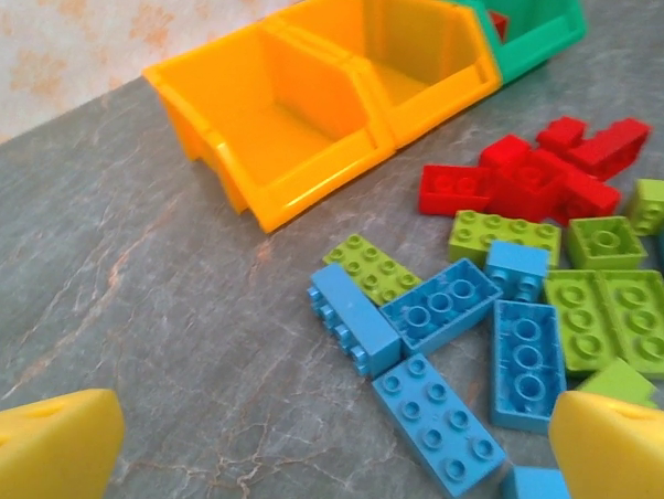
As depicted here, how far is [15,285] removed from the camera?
12.83 inches

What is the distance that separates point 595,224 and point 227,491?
263 mm

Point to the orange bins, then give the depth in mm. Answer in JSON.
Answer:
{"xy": [312, 190], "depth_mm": 306}

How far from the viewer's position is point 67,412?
3.06 inches

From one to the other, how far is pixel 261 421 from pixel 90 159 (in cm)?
32.5

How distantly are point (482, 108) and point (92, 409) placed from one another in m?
0.40

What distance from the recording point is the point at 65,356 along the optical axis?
0.919ft

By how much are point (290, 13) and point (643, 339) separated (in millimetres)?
373

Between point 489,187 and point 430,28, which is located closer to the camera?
point 489,187

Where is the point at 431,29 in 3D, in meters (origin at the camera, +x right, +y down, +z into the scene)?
(0.089, -0.196, 0.385)

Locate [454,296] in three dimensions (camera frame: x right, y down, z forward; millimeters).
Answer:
(70, 27, 248)

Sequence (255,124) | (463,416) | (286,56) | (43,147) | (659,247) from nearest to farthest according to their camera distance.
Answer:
(463,416) < (659,247) < (286,56) < (255,124) < (43,147)

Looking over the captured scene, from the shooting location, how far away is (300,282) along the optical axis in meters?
0.30

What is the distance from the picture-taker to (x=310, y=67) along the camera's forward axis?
1.148 ft

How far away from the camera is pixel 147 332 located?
0.28 meters

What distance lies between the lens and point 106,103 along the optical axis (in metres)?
0.49

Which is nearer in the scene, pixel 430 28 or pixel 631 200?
pixel 631 200

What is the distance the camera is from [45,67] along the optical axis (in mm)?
476
